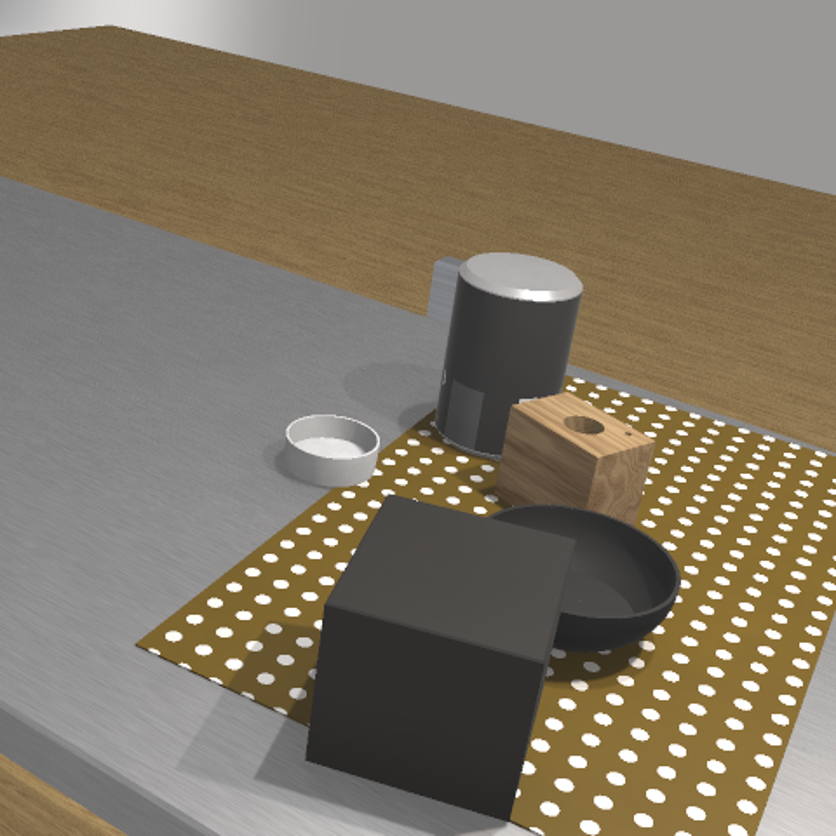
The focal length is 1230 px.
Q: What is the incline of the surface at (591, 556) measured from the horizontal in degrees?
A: roughly 54°
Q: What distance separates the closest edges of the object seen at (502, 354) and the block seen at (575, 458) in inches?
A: roughly 0.8 inches
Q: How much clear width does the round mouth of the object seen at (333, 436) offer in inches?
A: roughly 2.0 inches
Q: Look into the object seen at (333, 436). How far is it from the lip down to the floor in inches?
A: roughly 0.6 inches
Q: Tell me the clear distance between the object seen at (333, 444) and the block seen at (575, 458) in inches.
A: roughly 2.7 inches
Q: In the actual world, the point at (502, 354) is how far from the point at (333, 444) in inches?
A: roughly 4.5 inches
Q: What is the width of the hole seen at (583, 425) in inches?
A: roughly 0.9 inches
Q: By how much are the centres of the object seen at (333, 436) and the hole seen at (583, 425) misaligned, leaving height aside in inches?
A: roughly 5.4 inches
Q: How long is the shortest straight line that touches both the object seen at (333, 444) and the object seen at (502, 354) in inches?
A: roughly 2.1 inches
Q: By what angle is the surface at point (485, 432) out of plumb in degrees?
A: roughly 0°
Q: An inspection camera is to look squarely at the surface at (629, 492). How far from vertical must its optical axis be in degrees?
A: roughly 90°
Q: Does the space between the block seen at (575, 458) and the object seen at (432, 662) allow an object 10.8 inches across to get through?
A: no
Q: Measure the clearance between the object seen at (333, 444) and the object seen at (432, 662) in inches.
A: roughly 5.5 inches
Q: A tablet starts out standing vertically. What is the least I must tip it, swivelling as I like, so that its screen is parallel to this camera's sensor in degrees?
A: roughly 26°
